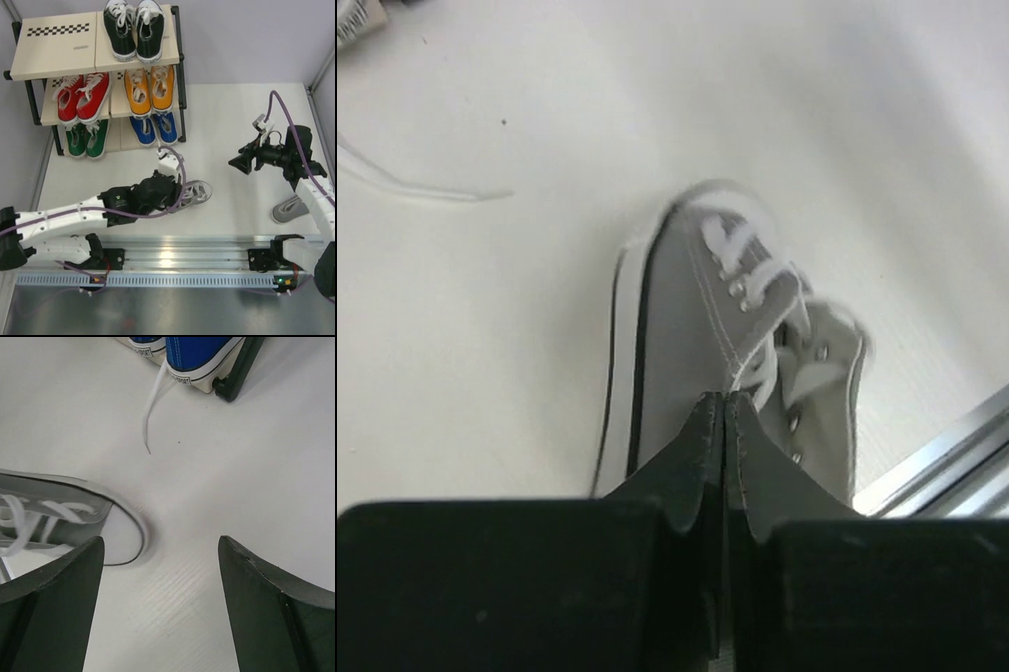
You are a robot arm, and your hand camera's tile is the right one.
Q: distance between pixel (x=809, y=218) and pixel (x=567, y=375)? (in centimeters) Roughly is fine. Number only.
17
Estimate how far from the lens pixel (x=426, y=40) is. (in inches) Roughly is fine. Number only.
13
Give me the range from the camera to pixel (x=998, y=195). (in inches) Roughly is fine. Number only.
14
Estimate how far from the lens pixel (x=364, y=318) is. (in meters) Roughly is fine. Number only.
0.30
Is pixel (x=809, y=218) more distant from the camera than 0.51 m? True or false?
false
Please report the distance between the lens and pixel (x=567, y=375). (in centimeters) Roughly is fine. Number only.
31
